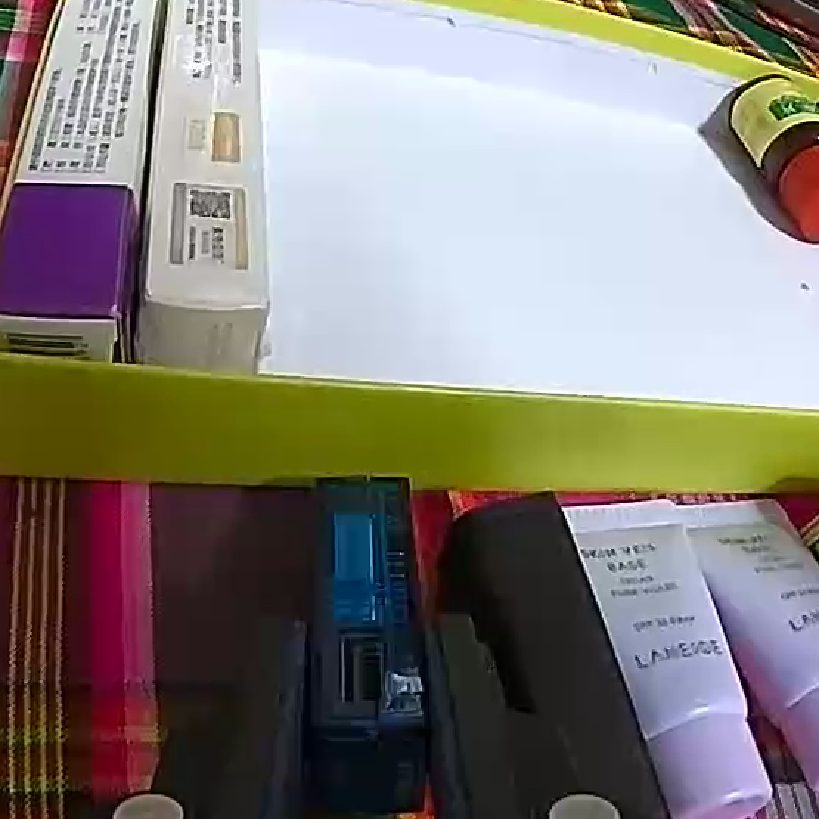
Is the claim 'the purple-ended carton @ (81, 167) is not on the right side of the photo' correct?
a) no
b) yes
b
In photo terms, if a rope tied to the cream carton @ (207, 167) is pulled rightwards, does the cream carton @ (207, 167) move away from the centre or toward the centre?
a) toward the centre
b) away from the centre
a
